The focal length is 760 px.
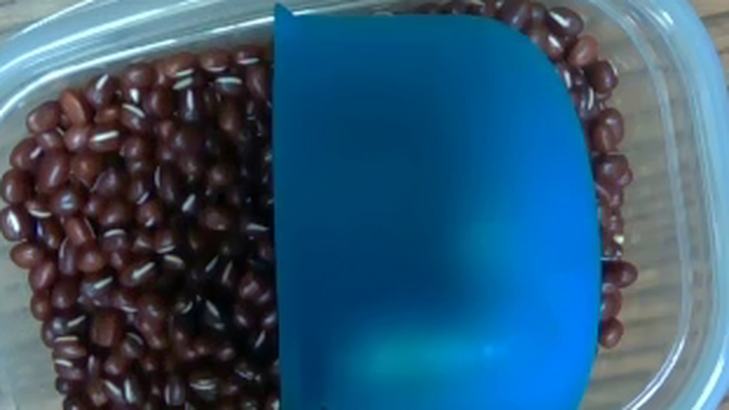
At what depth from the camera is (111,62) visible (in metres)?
0.141

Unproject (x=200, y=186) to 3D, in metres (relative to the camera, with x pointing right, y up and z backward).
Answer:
(-0.035, 0.004, -0.158)

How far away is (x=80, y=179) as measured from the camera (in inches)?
6.08

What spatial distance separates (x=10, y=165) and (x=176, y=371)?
56mm

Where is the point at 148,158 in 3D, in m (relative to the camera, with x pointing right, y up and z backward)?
(-0.045, 0.010, -0.155)

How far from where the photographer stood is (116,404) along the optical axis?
165mm

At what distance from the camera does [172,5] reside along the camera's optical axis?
13.5 centimetres

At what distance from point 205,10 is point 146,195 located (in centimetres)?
4.1

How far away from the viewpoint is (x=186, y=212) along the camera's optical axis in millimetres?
157

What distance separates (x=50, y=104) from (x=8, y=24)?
0.062 metres

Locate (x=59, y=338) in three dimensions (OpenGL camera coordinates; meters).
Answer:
(-0.066, -0.029, -0.162)

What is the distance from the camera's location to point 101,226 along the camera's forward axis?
15.7cm

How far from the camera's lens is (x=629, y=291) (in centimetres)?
23.2

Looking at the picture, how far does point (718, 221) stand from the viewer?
154 millimetres

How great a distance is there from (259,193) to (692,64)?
90mm

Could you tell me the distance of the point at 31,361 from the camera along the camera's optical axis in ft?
0.678
